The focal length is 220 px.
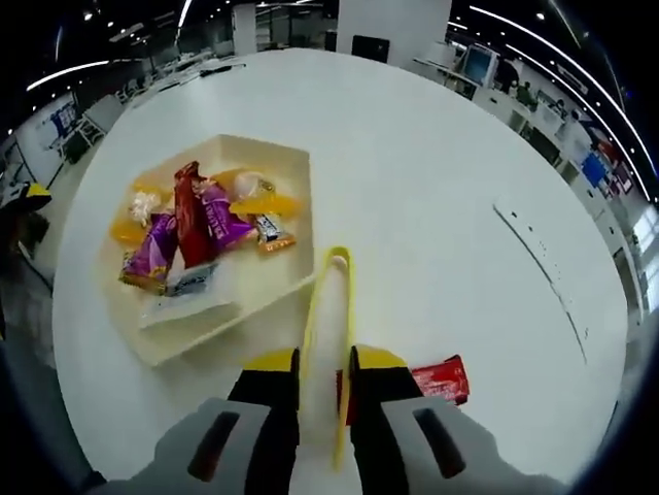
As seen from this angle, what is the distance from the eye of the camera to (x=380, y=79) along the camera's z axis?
0.47 metres

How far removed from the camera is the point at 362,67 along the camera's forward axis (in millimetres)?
575

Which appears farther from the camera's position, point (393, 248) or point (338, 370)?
point (393, 248)

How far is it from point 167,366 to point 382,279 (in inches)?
6.72

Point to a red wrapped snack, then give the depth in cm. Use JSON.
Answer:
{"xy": [442, 378], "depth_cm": 10.3}

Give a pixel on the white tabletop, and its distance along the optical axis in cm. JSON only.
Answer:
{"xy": [432, 187], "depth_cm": 21.1}

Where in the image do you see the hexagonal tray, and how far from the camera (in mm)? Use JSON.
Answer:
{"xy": [270, 164], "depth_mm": 187}

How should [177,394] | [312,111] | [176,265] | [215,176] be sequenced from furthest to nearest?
[312,111] > [215,176] > [176,265] > [177,394]

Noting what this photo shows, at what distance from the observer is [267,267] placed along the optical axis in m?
0.15

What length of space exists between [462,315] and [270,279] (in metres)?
0.14

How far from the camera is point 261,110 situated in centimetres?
30.0

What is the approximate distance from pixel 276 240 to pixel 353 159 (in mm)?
138

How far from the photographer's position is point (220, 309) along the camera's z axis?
0.12 metres

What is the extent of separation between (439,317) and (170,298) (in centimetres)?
18.8

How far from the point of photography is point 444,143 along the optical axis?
27.3cm

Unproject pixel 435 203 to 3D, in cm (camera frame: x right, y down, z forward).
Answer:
(11.1, -5.0, 19.7)

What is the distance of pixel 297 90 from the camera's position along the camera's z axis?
365 millimetres

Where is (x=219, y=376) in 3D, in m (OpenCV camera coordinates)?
(-0.068, 0.080, 0.111)

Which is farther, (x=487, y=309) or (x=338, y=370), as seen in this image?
(x=487, y=309)

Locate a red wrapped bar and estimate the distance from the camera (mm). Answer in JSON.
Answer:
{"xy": [191, 210], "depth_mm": 139}

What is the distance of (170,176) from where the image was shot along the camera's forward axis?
0.18 metres
